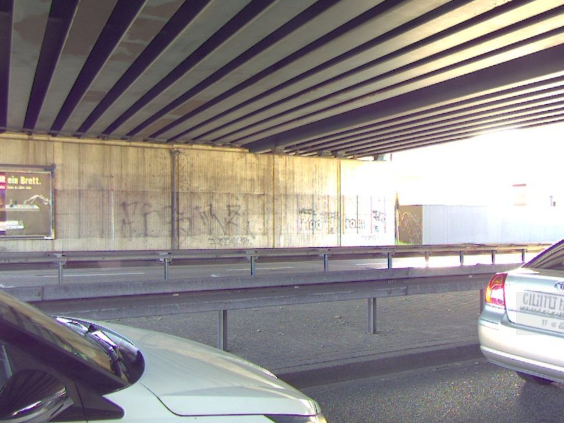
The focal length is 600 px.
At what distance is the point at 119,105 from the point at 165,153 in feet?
22.4

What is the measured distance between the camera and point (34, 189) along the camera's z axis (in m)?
23.8

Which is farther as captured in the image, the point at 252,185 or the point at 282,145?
the point at 282,145

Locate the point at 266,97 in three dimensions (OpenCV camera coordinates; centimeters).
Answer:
(-54, -352, 1936)

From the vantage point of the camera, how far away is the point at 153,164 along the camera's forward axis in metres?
26.8

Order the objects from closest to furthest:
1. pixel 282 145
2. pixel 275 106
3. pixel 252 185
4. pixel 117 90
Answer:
pixel 117 90 < pixel 275 106 < pixel 252 185 < pixel 282 145

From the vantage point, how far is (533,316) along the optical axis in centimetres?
473

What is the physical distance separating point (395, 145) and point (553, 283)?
29636 millimetres

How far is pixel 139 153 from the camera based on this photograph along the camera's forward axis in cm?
2644

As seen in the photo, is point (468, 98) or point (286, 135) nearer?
point (468, 98)

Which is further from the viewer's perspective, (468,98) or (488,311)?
(468,98)

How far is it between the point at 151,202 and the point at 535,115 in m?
16.2

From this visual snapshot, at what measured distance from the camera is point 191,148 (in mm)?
27853

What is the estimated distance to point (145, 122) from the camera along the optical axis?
2383 cm

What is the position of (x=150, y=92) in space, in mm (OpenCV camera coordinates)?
(-4476, -3878, 20098)

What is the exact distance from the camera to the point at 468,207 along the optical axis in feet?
130

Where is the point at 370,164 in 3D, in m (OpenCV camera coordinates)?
(4.93, -2.52, 34.10)

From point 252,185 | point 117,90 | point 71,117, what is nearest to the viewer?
point 117,90

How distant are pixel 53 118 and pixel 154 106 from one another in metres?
7.08

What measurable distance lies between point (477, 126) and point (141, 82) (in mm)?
15783

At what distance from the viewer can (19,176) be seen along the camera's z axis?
23504 millimetres

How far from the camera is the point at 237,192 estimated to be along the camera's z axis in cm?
2924

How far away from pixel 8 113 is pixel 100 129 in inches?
199
